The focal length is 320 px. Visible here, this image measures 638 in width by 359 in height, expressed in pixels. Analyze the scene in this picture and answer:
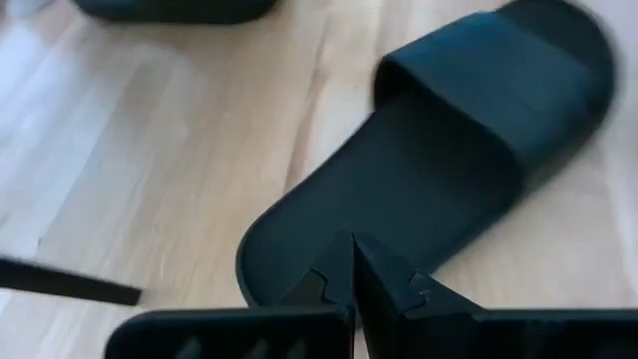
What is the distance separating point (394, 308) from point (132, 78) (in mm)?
345

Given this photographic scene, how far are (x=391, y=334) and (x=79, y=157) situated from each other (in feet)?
1.03

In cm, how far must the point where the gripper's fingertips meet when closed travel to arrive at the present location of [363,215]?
6.2

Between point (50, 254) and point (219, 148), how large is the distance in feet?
0.48

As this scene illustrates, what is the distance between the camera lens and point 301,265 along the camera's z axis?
161mm

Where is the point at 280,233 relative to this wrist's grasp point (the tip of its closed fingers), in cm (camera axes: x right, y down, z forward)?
(-3.2, 0.8, 6.0)

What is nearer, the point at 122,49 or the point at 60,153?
the point at 60,153

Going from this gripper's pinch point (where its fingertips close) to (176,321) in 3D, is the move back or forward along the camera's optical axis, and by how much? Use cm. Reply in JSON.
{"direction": "back", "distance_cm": 7.5}

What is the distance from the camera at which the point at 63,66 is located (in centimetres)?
34.9

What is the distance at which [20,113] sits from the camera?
0.33 m

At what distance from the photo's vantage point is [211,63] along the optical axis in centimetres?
29.8

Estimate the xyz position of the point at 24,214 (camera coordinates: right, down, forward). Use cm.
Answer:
(-24.3, 2.6, 26.2)

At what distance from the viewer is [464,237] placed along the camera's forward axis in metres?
0.16

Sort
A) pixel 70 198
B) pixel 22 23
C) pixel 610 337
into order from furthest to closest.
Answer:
1. pixel 22 23
2. pixel 70 198
3. pixel 610 337

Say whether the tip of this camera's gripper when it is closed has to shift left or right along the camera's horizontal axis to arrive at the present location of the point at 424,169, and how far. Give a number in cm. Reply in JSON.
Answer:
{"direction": "right", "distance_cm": 4.7}

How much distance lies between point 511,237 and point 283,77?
0.20 meters

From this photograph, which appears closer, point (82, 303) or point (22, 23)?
point (82, 303)

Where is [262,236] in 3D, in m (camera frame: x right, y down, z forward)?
(-0.031, 0.028, 0.169)

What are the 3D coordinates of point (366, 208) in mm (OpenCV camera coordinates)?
(24, 14, 172)

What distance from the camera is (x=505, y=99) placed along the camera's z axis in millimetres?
153

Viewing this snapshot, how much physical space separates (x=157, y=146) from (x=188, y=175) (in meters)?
0.05

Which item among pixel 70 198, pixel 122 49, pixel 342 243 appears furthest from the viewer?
pixel 122 49

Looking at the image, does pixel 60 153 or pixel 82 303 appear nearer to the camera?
pixel 82 303

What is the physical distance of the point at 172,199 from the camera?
0.24 meters

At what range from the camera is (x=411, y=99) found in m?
0.20

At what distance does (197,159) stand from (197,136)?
2.3cm

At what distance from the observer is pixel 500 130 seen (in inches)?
5.74
